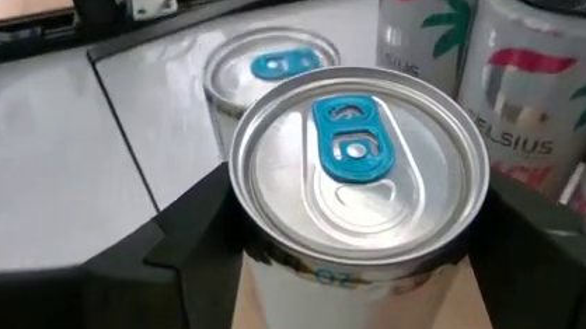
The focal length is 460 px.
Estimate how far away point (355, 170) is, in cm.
8.9
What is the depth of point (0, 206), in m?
0.352
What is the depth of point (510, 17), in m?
0.155
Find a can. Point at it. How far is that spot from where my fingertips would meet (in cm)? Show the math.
Where the fingertips would meet: at (352, 193), depth ≈ 10.9 cm
Can: at (359, 163), depth ≈ 9.1 cm
Forward = object depth - fingertip depth = 9.1 - 10.9 = -1.8 cm
Right of the fingertips ≈ 0.0 cm
Down from the fingertips ≈ -0.9 cm
Total distance = sqrt(forward^2 + right^2 + down^2) = sqrt((-1.8)^2 + 0.0^2 + (-0.9)^2) = 2.0 cm
